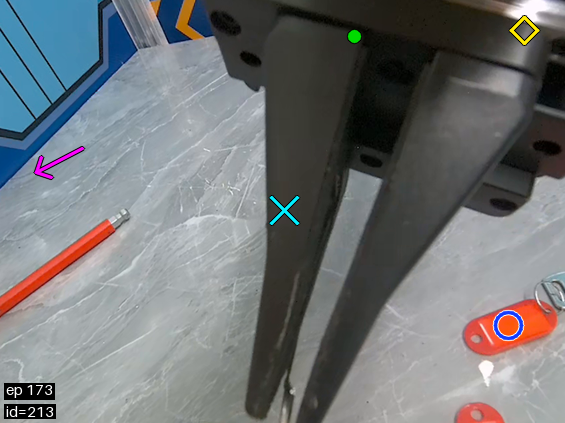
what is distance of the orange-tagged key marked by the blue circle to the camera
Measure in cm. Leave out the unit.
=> 24.9
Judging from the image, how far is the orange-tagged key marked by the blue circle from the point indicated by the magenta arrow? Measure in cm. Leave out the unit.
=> 55.9
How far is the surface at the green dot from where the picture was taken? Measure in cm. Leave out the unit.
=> 9.2
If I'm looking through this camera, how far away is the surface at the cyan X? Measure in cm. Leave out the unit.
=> 9.4
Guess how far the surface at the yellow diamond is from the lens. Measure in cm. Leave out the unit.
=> 9.1
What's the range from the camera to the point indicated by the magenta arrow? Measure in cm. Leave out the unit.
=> 57.3
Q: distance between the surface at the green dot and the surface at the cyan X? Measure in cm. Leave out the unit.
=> 3.6
